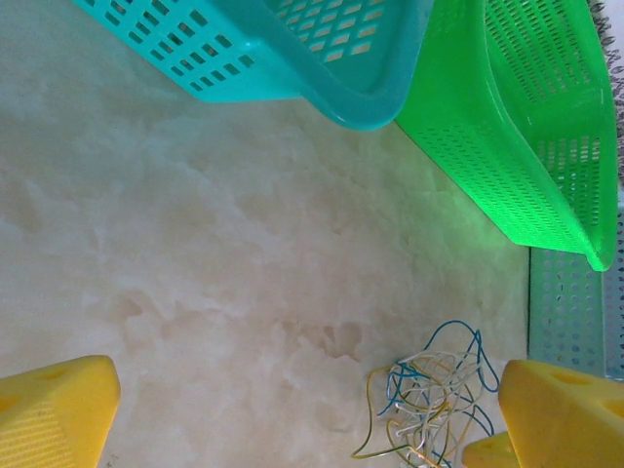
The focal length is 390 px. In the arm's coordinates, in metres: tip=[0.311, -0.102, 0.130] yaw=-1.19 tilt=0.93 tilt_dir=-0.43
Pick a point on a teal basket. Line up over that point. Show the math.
Teal basket: pixel (343, 54)
Where the gripper would land: (133, 333)
Gap right in the picture ≈ 0.051 m
Gap up in the picture ≈ 0.123 m
Picture right, in the arm's axes = (cos(yaw), sin(yaw)) = (cos(-1.19), sin(-1.19)) = (0.372, -0.928)
Picture up, in the arm's axes = (-sin(yaw), cos(yaw)) = (0.928, 0.372)
Move = gap right × picture right + gap up × picture up = 0.051 × (0.372, -0.928) + 0.123 × (0.928, 0.372) = (0.133, -0.002) m
New position = tip + move = (0.311, -0.102) + (0.133, -0.002) = (0.444, -0.104) m
Length of the move = √(0.133² + (-0.002)²) = 0.133 m
Lined up before the move (within 0.02 m)? 0.133 ≥ 0.02, so no
